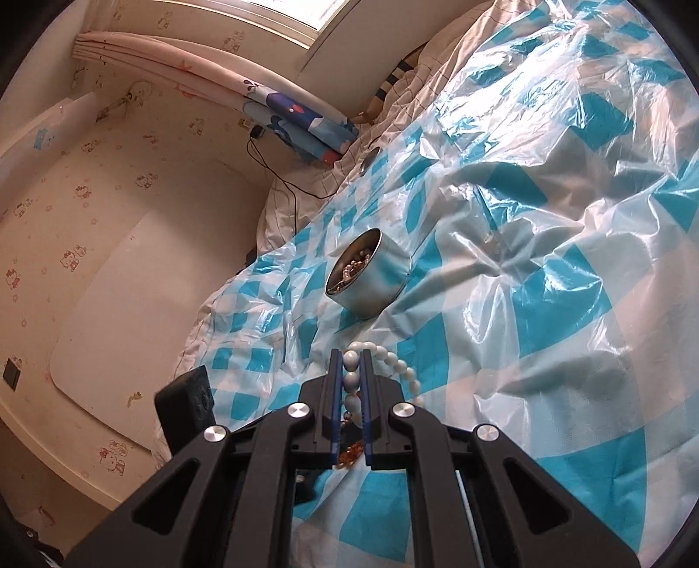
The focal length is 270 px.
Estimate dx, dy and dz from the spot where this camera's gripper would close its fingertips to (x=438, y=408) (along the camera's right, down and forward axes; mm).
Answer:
(51, 31, 14)

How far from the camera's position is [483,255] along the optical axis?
18.7 cm

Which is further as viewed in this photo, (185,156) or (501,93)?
(185,156)

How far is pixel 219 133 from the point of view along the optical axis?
1101 mm

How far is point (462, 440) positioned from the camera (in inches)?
2.78

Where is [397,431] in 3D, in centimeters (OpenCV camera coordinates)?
(1.5, 4.3, 7.6)

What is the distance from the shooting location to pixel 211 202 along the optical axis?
43.42 inches

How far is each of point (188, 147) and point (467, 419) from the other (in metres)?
1.66

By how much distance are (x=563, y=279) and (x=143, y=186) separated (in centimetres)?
142.9

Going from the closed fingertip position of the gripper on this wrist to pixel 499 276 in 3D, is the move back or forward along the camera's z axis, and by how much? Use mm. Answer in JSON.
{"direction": "forward", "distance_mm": 38}

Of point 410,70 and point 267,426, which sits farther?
point 410,70

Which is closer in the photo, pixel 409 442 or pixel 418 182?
pixel 409 442

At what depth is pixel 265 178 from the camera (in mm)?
1275

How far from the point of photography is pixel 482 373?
0.13 metres

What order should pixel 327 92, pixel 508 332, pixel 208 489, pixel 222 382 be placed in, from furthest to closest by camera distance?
pixel 327 92, pixel 222 382, pixel 508 332, pixel 208 489

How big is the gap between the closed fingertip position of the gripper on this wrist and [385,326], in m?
0.12

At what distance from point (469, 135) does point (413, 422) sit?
1.175 feet

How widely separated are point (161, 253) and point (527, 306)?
3.761ft

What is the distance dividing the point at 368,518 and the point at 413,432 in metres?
0.11

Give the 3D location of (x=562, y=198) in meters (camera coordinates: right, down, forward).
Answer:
(0.145, -0.065, 0.134)

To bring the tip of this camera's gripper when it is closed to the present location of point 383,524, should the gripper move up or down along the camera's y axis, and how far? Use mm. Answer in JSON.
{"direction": "down", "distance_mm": 95}

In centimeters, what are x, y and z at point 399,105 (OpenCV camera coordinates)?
(14.8, -57.0, 66.1)

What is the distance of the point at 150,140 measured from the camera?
3.269 feet

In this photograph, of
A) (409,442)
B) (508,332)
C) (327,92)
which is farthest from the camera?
(327,92)

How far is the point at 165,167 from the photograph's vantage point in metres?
1.01

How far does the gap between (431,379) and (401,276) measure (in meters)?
0.14

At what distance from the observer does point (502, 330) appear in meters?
0.13
